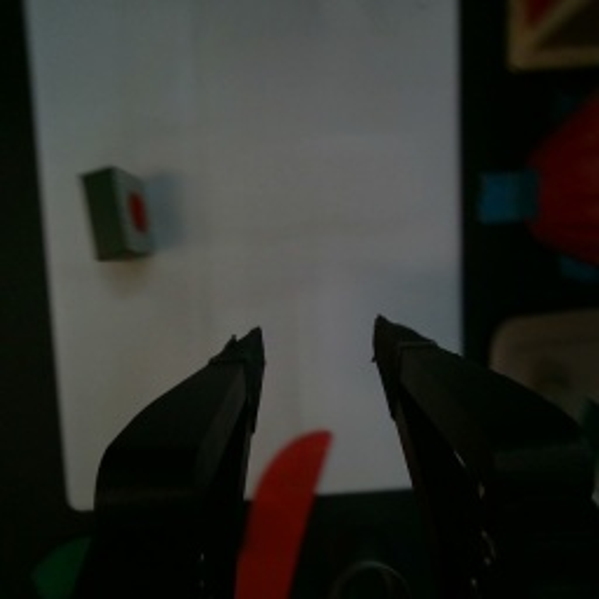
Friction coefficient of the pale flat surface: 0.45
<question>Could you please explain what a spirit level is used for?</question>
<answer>A spirit level is used to check whether a surface is perfectly horizontal or vertical.</answer>
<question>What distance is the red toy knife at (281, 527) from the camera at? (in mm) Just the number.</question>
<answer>251</answer>
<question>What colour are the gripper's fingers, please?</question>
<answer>Black or very dark</answer>
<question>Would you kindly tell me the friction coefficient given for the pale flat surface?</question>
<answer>The friction coefficient given for the pale flat surface is 0.45.</answer>
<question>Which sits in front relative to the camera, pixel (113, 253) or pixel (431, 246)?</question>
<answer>pixel (113, 253)</answer>
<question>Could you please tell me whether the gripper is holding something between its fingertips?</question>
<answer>No, there is nothing between the gripper's fingertips.</answer>
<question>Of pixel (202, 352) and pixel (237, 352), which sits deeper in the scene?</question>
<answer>pixel (202, 352)</answer>
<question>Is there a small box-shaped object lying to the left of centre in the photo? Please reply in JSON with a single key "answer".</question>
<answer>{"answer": "yes"}</answer>
